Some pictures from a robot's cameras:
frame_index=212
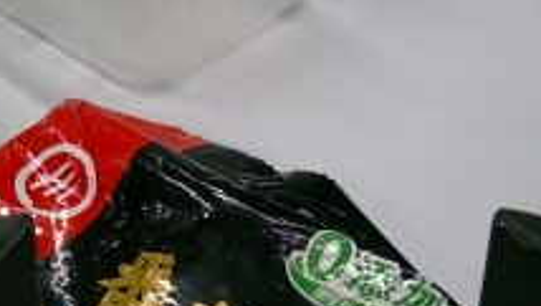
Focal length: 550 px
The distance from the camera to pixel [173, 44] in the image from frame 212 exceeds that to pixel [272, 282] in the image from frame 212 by 9.9 cm.
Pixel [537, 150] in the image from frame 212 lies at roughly 23.3 cm from the camera.
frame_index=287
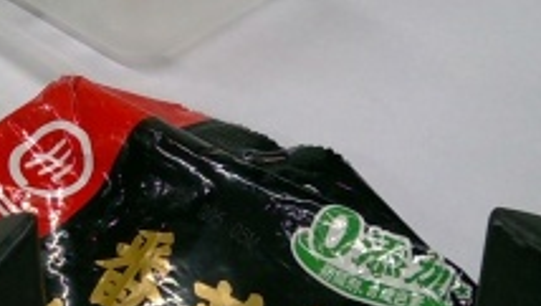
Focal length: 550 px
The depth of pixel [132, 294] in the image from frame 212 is 13.7 cm.
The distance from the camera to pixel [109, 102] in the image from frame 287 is 16.9 cm.
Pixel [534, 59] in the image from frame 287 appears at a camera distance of 25.6 cm.
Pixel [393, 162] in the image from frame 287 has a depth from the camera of 20.5 cm.
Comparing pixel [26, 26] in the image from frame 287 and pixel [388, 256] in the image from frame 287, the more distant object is pixel [26, 26] in the image from frame 287.
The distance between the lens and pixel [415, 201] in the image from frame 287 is 19.2 cm.
